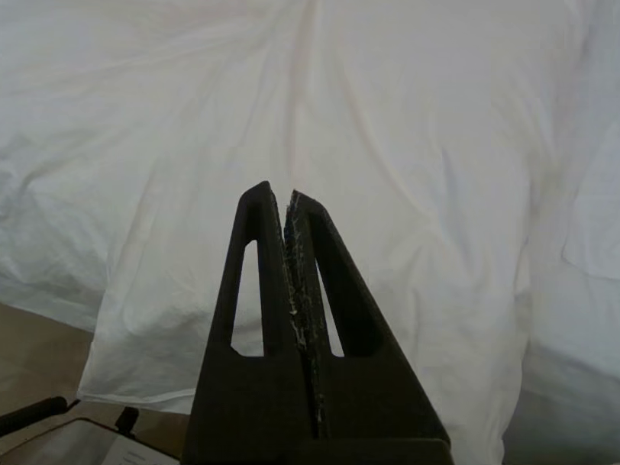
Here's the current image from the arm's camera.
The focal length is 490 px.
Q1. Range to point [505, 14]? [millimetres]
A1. 575 millimetres

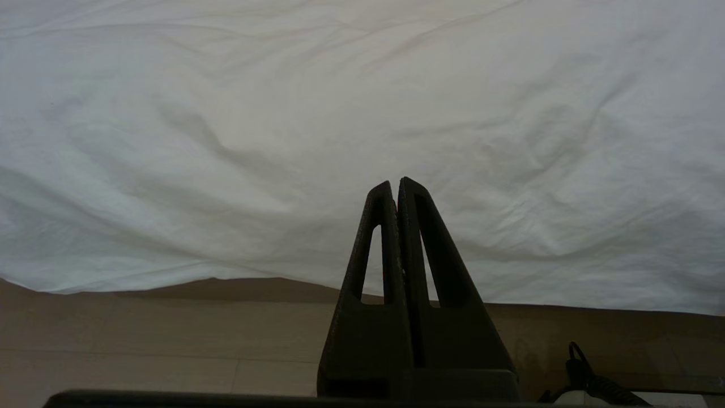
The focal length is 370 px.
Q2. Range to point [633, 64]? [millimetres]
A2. 312 millimetres

